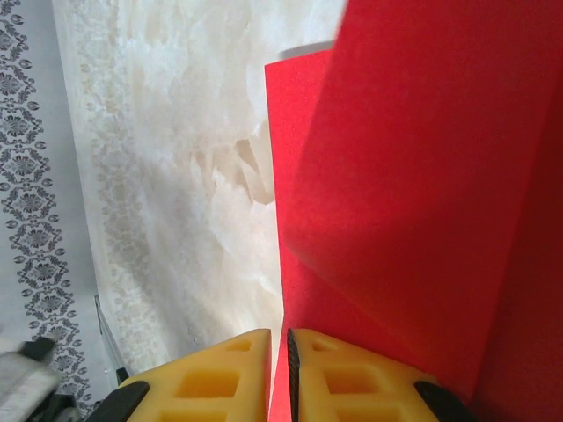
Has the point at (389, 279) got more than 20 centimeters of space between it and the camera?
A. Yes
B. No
B
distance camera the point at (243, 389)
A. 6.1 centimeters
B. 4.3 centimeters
A
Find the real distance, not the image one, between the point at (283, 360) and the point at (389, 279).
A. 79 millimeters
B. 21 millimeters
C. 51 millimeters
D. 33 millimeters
C
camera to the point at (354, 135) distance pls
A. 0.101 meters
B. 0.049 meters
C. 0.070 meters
C
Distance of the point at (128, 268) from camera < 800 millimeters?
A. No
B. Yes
B
